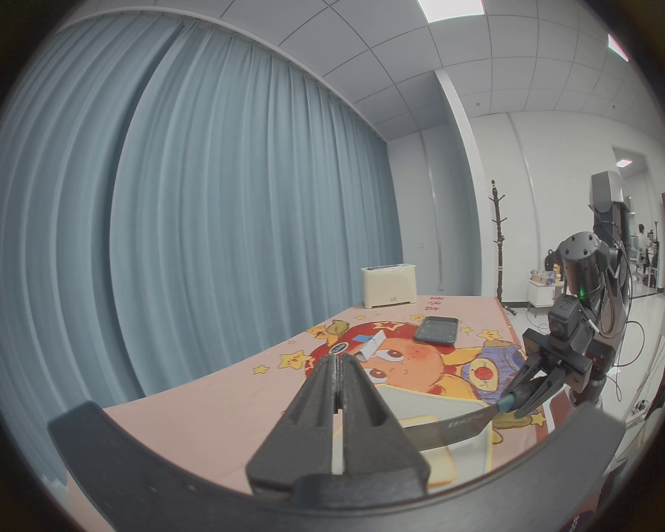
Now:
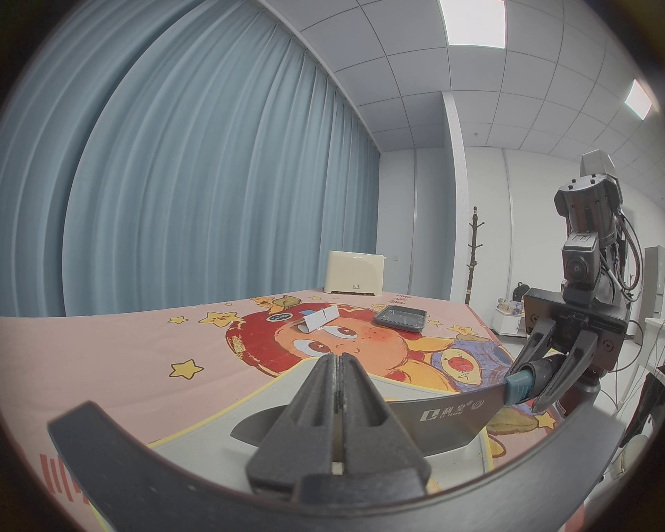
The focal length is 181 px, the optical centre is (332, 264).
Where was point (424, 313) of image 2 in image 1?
[456, 320]
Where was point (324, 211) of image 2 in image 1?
[346, 217]
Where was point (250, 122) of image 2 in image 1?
[258, 153]
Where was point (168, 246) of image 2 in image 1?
[215, 290]
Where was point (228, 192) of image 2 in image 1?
[256, 226]
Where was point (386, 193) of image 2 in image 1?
[401, 181]
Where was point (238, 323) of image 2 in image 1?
[309, 362]
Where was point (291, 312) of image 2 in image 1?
[346, 341]
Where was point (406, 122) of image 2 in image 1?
[405, 107]
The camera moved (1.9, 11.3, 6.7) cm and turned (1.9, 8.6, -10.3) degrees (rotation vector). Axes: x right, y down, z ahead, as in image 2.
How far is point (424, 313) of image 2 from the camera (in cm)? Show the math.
Same point in image 1: (456, 320)
Lens distortion: too large to triangulate
Estimated depth ~ 43.3 cm
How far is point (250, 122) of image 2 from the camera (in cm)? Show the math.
Same point in image 1: (258, 153)
Lens distortion: too large to triangulate
Estimated depth ~ 84.1 cm
